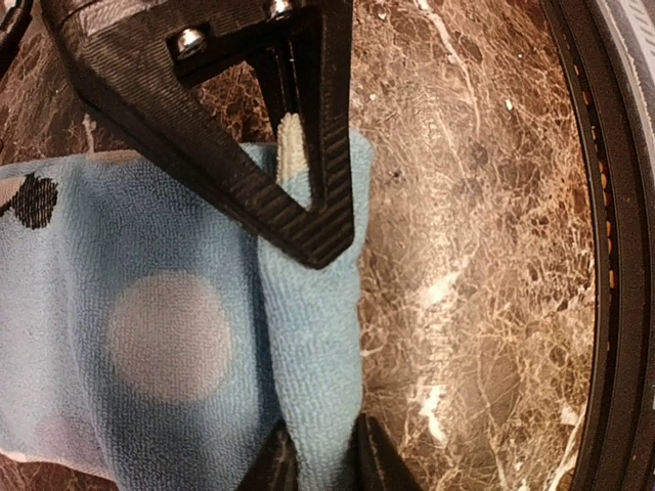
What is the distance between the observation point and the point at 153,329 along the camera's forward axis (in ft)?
0.333

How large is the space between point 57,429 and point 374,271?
0.141 m

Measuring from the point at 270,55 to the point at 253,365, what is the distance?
0.294 feet

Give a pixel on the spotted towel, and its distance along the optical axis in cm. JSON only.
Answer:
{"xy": [164, 338], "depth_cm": 10.1}

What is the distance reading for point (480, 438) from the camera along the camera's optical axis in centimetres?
11.9

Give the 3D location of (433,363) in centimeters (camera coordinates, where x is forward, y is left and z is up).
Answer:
(12.2, -4.3, -4.4)

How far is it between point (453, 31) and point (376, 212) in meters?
0.101

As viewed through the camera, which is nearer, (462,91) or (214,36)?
(214,36)

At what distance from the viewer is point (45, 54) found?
0.135 metres

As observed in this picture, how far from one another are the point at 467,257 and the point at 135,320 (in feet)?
0.394

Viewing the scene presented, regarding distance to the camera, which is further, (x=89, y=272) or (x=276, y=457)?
(x=89, y=272)

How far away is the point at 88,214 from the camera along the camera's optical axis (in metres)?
0.104

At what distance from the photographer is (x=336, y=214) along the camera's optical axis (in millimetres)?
88

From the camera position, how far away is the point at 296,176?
0.086 meters

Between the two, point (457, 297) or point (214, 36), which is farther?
point (457, 297)

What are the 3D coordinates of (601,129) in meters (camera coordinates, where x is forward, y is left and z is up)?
(0.134, -0.146, 0.061)

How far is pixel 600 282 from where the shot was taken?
0.413 feet

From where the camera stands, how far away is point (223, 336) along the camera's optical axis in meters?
0.101
